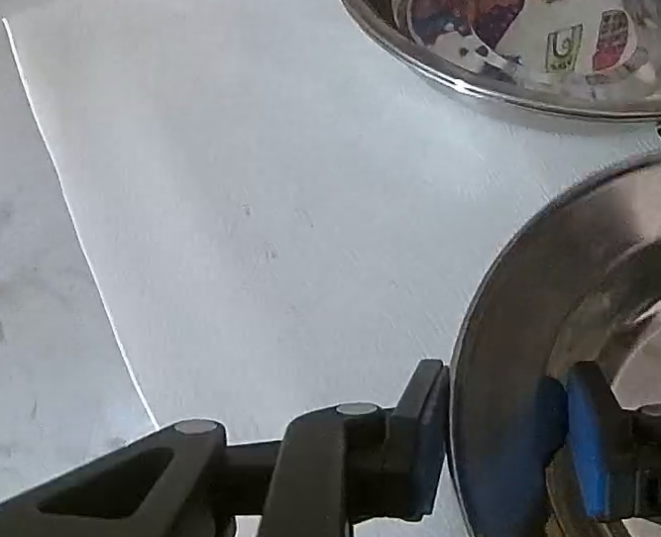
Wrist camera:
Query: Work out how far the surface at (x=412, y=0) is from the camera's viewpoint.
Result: 26.1 cm
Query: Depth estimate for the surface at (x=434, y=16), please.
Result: 26.1 cm
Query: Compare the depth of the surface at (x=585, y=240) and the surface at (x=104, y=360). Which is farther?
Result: the surface at (x=104, y=360)
